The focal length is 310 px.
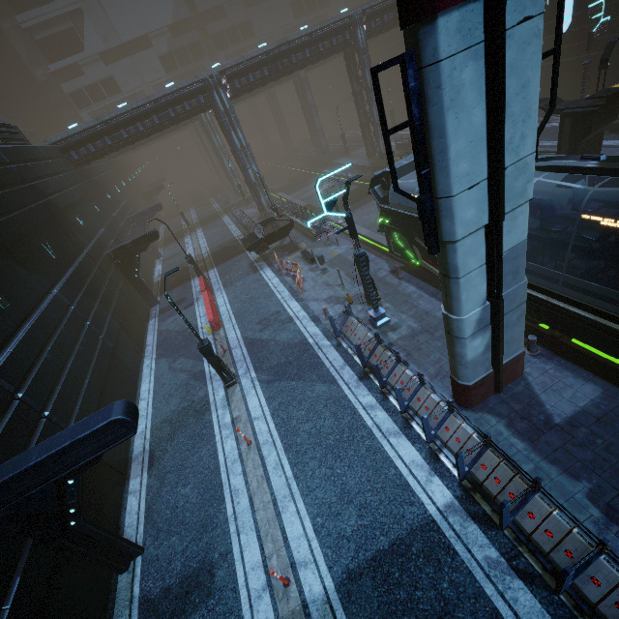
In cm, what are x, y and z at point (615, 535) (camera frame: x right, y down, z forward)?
(617, 455, 623)

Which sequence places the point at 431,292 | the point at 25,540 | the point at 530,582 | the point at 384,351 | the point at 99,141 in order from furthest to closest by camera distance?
the point at 99,141 > the point at 431,292 > the point at 384,351 > the point at 25,540 > the point at 530,582

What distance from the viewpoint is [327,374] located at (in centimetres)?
1225

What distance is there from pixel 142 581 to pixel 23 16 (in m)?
72.6

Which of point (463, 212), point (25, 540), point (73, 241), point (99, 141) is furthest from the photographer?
point (99, 141)

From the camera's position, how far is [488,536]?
6.89 m

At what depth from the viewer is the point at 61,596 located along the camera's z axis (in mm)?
7504

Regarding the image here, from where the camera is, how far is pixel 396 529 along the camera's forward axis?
24.9 ft

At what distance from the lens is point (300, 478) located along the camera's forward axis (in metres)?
9.41

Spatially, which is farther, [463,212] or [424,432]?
[424,432]

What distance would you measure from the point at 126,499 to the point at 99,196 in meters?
26.1

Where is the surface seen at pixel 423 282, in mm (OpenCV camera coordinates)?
(5359, -1254, 14594)

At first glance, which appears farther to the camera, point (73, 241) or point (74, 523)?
point (73, 241)

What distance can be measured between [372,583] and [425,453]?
330 cm

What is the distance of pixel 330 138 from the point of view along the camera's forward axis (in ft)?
181

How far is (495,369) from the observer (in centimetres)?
856

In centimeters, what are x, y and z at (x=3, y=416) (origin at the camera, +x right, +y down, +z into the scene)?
(-832, 291, 841)

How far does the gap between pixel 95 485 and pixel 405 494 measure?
9.87 m

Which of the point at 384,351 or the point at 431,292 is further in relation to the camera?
the point at 431,292

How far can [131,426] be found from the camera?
22.9 ft

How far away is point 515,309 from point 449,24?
20.2 feet

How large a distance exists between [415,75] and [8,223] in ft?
53.4

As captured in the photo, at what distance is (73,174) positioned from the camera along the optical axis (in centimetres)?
2325
